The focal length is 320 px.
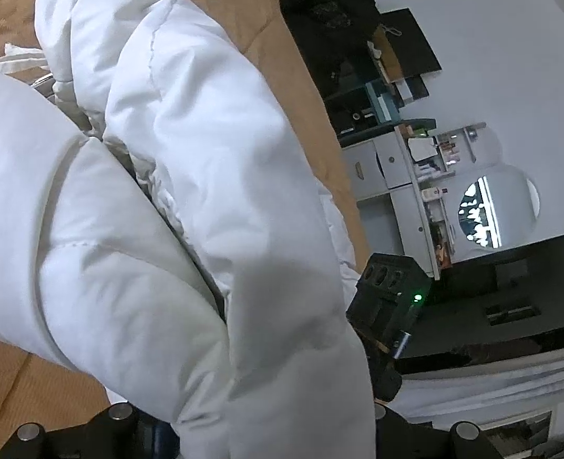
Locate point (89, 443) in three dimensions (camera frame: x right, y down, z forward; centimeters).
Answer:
(-4.6, 5.1, 5.5)

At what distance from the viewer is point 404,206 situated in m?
1.615

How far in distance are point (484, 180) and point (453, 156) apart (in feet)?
0.770

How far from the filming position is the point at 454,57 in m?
1.624

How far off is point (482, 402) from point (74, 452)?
9.779 feet

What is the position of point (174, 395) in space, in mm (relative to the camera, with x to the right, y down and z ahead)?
(-24, 38, 64)

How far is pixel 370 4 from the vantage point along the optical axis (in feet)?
4.316

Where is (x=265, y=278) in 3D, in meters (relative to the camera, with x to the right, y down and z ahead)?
(-0.003, 0.010, 0.067)

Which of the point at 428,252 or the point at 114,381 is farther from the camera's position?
the point at 428,252

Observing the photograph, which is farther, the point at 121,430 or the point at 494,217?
the point at 494,217

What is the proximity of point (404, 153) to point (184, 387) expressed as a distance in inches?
66.90

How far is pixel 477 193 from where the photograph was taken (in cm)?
164.1

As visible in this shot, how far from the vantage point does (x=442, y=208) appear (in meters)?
1.670

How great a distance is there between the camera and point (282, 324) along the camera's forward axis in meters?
0.065

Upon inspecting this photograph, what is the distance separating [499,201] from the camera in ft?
5.186

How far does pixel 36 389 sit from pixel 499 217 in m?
2.051

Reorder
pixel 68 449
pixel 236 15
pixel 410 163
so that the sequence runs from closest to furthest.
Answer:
pixel 68 449, pixel 236 15, pixel 410 163

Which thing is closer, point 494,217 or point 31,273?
point 31,273

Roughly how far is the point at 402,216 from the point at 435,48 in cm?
115.7

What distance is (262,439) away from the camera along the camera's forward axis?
0.184 ft

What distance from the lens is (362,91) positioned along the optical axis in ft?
5.324

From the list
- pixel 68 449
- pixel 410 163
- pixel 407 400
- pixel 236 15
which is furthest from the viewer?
pixel 407 400

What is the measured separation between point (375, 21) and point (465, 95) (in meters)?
0.727
